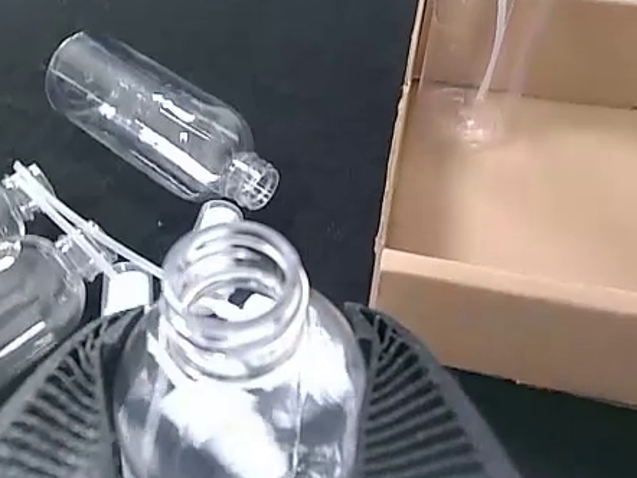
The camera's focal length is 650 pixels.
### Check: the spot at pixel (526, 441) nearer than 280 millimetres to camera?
yes

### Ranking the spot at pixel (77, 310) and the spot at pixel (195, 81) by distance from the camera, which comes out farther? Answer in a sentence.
Checking the spot at pixel (77, 310) against the spot at pixel (195, 81), the farther from the camera turns out to be the spot at pixel (195, 81).

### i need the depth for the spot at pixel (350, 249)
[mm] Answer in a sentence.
The distance from the camera to the spot at pixel (350, 249) is 242 millimetres.

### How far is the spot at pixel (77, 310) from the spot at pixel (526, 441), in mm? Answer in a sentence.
The distance separating the spot at pixel (77, 310) and the spot at pixel (526, 441) is roughly 152 millimetres.

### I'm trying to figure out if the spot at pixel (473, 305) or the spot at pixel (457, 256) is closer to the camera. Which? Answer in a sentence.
When the spot at pixel (473, 305) and the spot at pixel (457, 256) are compared by distance to the camera, the closer is the spot at pixel (473, 305).

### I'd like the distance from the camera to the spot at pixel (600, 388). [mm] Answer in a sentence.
The camera is separated from the spot at pixel (600, 388) by 206 millimetres.

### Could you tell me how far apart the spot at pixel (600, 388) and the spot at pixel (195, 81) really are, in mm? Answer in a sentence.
Taking depth into account, the spot at pixel (600, 388) and the spot at pixel (195, 81) are 199 millimetres apart.

